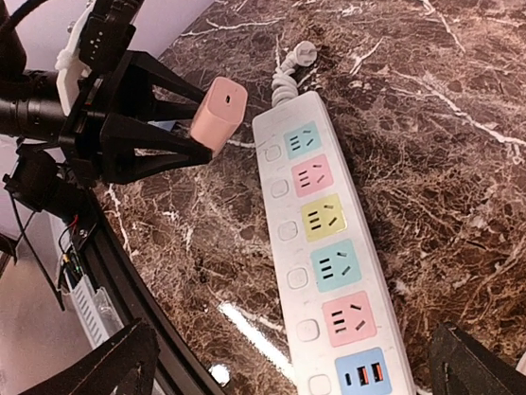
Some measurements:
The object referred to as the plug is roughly 5.1 centimetres long.
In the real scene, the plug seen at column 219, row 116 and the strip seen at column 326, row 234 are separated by 12.0 centimetres, point to point.
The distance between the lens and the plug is 20.7 centimetres.
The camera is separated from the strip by 24.8 centimetres.
